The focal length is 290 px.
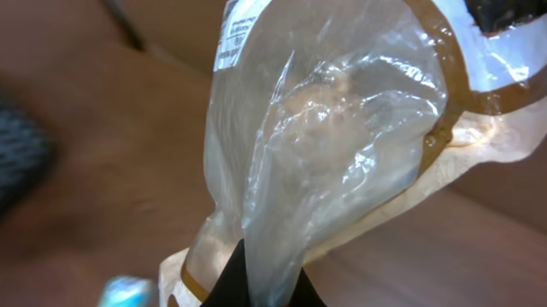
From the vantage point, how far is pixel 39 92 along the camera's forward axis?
71.8 centimetres

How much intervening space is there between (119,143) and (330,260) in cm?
45.0

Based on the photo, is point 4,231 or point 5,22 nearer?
point 4,231

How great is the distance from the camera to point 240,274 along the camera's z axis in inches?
2.78

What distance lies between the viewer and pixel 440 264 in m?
0.35

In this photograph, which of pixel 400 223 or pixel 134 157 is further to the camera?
pixel 134 157

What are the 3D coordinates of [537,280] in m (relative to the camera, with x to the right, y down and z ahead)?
(0.295, 0.142, 0.327)

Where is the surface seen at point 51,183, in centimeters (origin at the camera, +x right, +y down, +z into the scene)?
(-41.6, 5.6, 54.0)

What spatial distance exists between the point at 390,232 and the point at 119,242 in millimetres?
395

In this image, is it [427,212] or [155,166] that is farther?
[155,166]

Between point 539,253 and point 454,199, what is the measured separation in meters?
0.10

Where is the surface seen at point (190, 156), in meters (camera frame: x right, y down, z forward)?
(-0.147, 0.005, 0.516)

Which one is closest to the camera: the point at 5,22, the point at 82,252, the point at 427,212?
the point at 427,212

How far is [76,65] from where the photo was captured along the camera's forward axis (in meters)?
0.76

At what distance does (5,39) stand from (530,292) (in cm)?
112.1

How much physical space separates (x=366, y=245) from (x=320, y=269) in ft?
0.22

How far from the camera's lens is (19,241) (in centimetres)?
47.9

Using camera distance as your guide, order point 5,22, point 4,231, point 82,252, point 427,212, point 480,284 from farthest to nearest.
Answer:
point 5,22
point 4,231
point 82,252
point 427,212
point 480,284

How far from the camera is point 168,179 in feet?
1.63

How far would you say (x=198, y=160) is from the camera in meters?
0.51

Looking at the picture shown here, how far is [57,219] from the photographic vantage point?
1.612 feet

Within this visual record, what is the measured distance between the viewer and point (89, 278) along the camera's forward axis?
0.42m

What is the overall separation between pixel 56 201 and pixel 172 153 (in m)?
0.22
